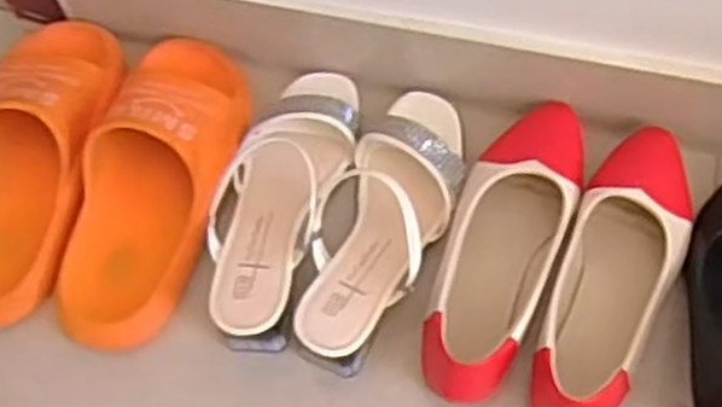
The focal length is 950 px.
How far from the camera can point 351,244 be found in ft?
2.34

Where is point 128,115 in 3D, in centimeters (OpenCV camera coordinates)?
(-17.6, -6.7, 73.4)

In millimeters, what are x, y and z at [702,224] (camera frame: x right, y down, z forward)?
(260, 16, 704)

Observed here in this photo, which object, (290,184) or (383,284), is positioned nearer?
(383,284)

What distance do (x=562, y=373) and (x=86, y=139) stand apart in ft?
1.32

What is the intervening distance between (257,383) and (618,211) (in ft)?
0.98

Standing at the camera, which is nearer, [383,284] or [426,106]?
[383,284]

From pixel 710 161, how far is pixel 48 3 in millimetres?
568

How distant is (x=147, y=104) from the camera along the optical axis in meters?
0.74

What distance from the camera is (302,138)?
0.76 meters

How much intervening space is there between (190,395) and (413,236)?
20.5 centimetres

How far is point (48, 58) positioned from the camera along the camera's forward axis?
79.2 cm

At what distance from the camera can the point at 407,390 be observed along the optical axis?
2.284 feet

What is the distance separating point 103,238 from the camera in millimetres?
731

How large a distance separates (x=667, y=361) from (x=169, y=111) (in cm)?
42.0

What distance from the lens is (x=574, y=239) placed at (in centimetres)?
69.3

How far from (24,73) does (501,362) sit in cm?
43.9

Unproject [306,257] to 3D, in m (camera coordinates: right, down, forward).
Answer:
(-0.039, 0.039, 0.695)

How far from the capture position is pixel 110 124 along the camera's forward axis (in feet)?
2.39

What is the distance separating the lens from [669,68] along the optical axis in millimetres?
684

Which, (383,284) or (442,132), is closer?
(383,284)
